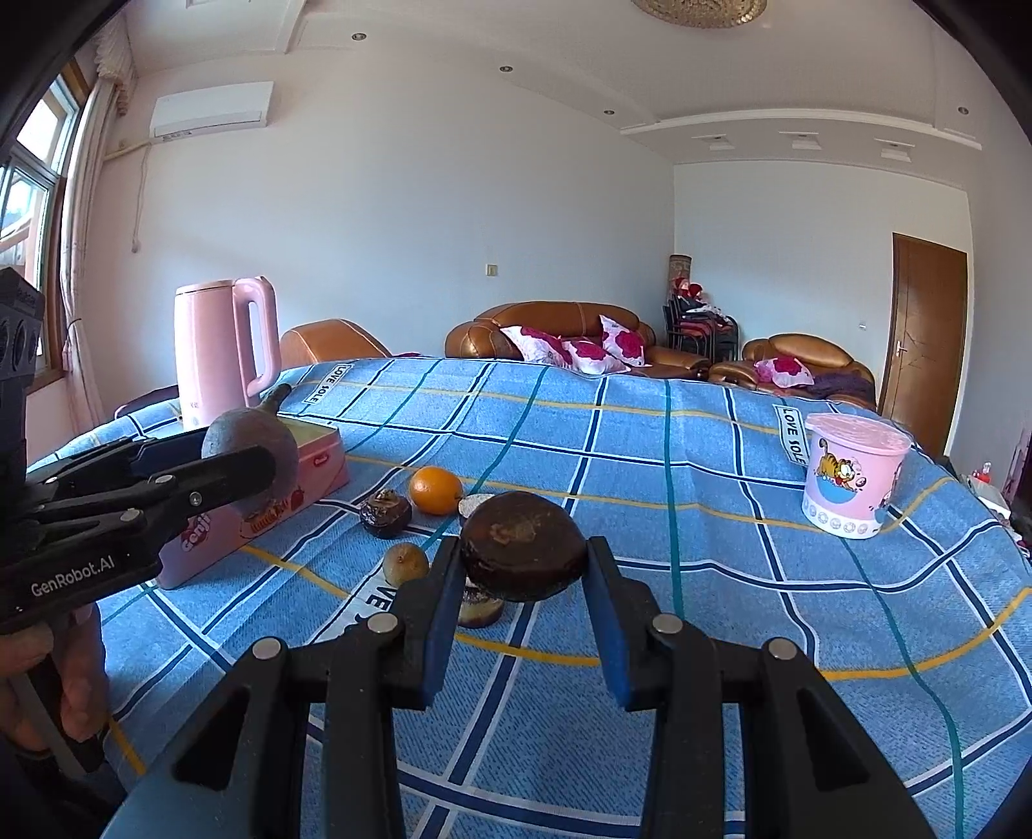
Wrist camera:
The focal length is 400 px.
**Question:** Compare the depth of the small yellowish fruit at x=406, y=563 and the dark shrivelled fruit at x=386, y=512; which is closer to the camera? Reply in plain English.
**Answer:** Going with the small yellowish fruit.

**Question:** Measured side to side, is the dark brown round fruit at x=522, y=546 larger than 0.01 m? (Y/N)
**Answer:** Y

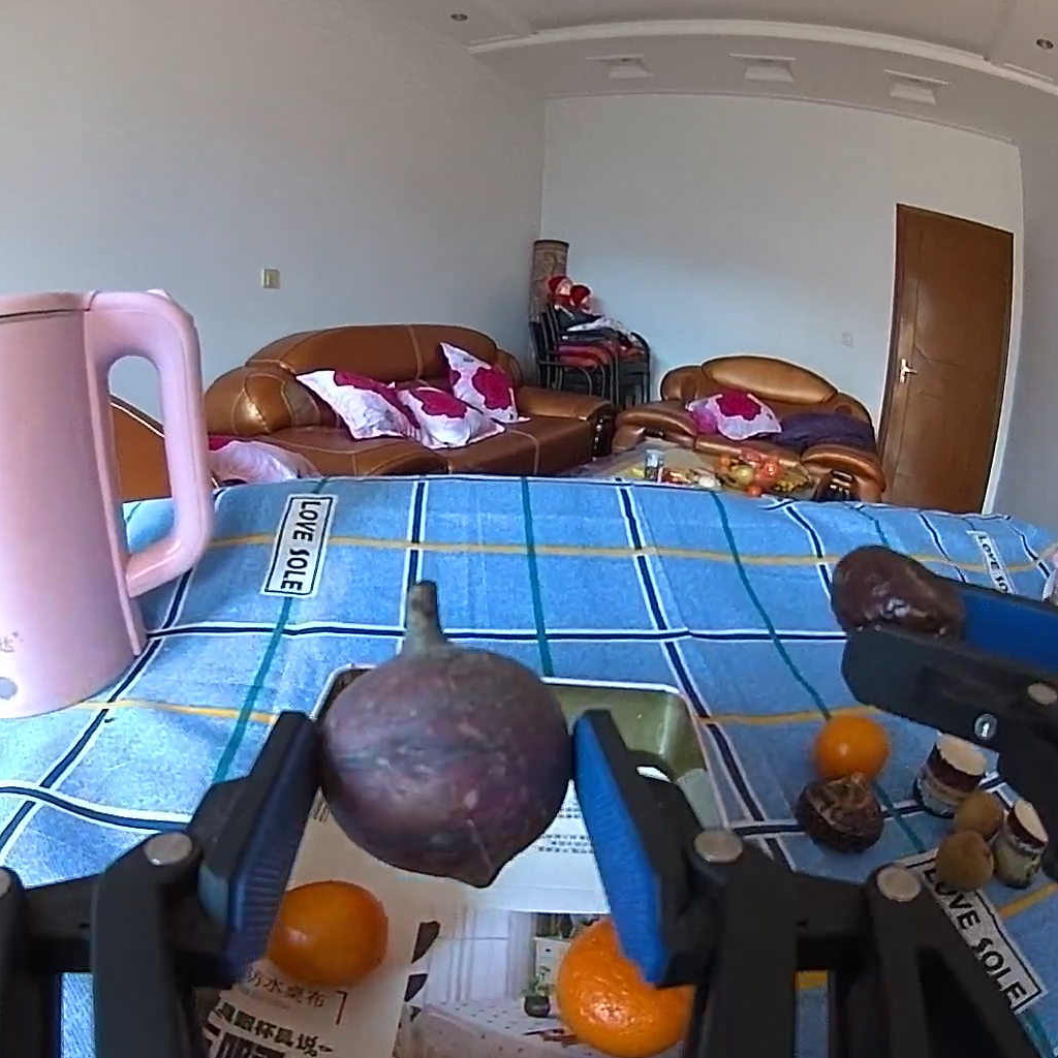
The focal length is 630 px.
**Question:** Compare the depth of the stemmed fruit and the oranges; which is closer to the camera? Reply in plain English.
**Answer:** Going with the stemmed fruit.

**Question:** Measured side to side, is the stemmed fruit larger than 0.019 m? (Y/N)
**Answer:** Y

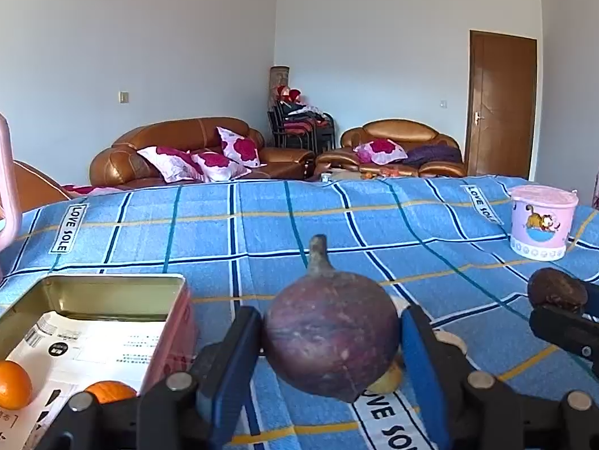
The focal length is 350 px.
**Question:** Compare the depth of the purple mangosteen and the pink tin box; which is closer to the camera? Reply in plain English.
**Answer:** Going with the purple mangosteen.

**Question:** Measured side to side, is the purple mangosteen larger than 0.02 m? (Y/N)
**Answer:** Y

